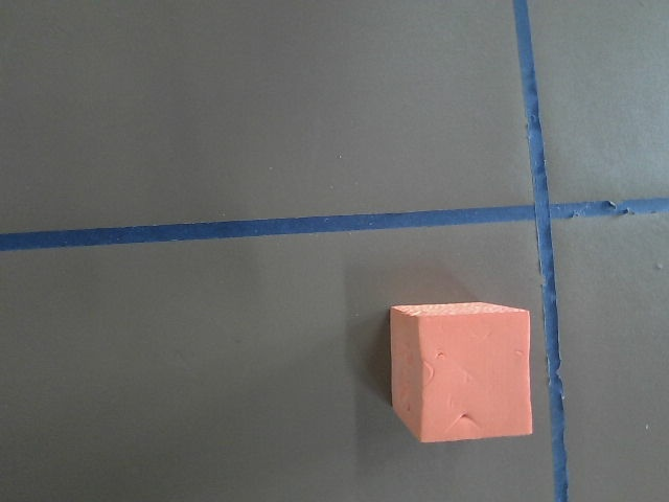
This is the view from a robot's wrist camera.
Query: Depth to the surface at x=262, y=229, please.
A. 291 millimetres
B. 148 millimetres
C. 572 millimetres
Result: A.
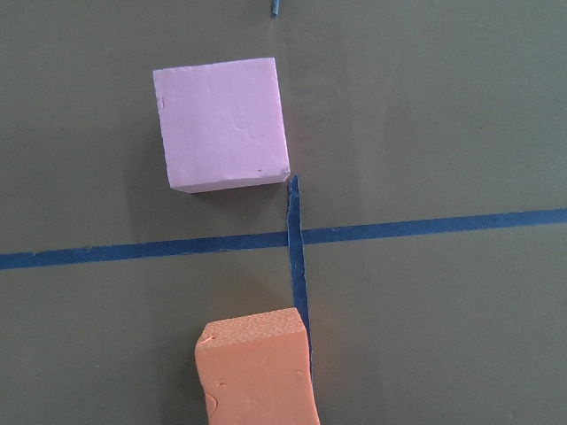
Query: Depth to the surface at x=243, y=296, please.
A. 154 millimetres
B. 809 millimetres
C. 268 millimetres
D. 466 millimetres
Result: C.
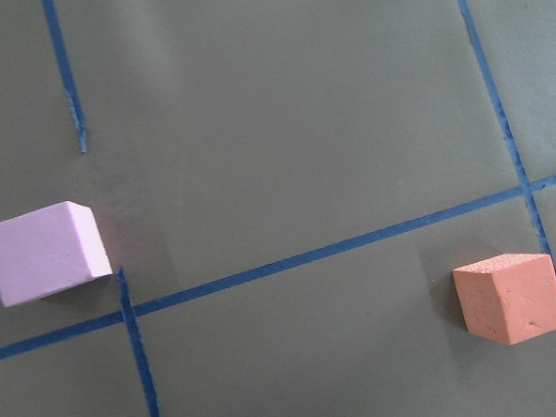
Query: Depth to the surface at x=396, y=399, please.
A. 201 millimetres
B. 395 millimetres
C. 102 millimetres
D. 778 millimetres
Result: B.
